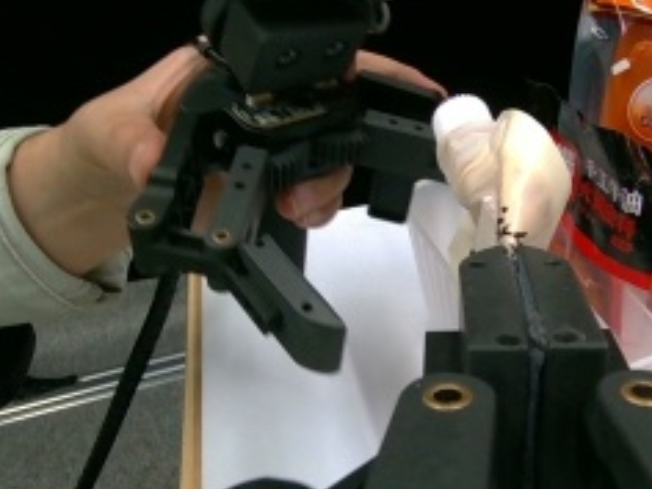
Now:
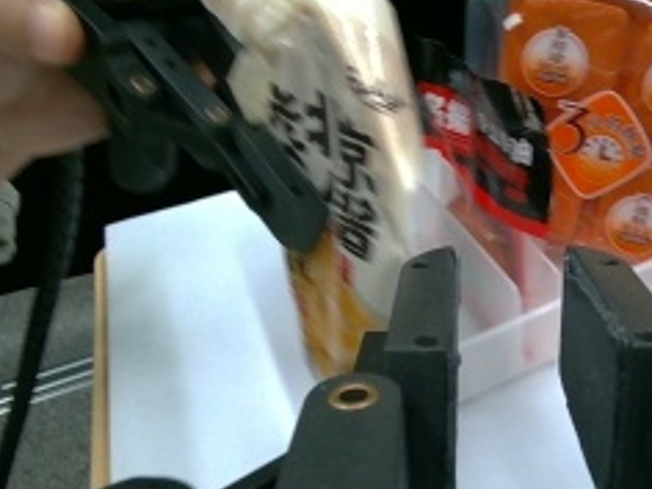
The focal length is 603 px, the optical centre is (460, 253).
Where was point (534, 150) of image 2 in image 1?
[644, 201]
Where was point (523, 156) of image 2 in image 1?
[633, 206]
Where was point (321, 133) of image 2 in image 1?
moved
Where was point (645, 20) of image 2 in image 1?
out of view
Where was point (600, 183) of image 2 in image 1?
out of view
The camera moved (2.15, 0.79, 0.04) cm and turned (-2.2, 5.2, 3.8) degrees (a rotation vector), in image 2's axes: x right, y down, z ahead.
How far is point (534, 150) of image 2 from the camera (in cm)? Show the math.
Match in image 1: (644, 201)
Lens distortion: small
Corrected for the turn = (644, 201) rotated by (2.2, -5.2, -3.8) degrees = (582, 169)
Shift in x = 582 - 534 = 48 px
Pixels from centre = 582 - 460 = 122 px
Depth = (focal length · move right - pixels from centre · move ahead) / shift = (603 · 2.15 - 122 · 0.04) / 48 = (1296.45 - 4.88) / 48 = 1291.57 / 48 = 26.9 cm
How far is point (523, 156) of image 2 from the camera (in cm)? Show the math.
Match in image 1: (633, 206)
Lens distortion: small
Corrected for the turn = (633, 206) rotated by (2.2, -5.2, -3.8) degrees = (572, 174)
Shift in x = 572 - 523 = 49 px
Pixels from centre = 572 - 460 = 112 px
Depth = (focal length · move right - pixels from centre · move ahead) / shift = (603 · 2.15 - 112 · 0.04) / 49 = (1296.45 - 4.48) / 49 = 1291.97 / 49 = 26.4 cm
